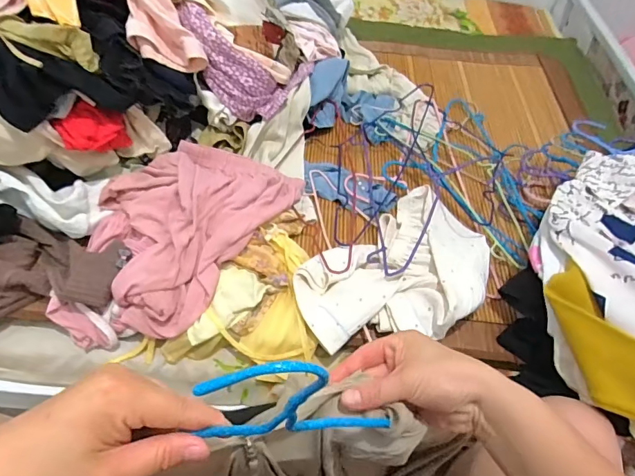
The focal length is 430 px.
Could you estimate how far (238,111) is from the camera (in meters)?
0.719

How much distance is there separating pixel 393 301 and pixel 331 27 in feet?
2.140

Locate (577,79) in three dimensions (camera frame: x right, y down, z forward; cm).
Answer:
(66.1, -40.4, 109.2)

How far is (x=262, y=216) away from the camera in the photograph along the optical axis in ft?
2.055

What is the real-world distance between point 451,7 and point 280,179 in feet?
3.110

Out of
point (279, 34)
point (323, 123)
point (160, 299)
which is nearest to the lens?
point (160, 299)

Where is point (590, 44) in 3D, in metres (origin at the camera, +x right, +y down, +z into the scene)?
(0.727, -0.515, 1.144)

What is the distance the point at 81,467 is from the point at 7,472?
34 mm

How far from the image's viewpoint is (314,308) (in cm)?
57.3

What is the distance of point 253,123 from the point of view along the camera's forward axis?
0.738 m

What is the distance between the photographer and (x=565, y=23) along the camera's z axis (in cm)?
133.4

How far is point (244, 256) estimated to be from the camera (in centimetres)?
60.7

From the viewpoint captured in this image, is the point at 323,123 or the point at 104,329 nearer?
the point at 104,329

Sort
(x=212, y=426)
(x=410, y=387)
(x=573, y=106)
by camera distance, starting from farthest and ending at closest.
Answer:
1. (x=573, y=106)
2. (x=410, y=387)
3. (x=212, y=426)

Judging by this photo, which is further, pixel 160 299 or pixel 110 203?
pixel 110 203

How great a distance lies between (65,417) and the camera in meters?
0.233

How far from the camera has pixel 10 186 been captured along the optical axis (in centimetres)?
57.9

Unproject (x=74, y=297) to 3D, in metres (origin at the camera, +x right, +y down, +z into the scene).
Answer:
(-0.301, 0.074, 0.532)

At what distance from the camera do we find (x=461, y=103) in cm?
91.5

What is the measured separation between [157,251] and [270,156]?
27.6 cm

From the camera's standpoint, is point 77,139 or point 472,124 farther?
point 472,124

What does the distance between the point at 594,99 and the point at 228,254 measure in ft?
3.282

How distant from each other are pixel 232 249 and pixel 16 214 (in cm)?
30.5
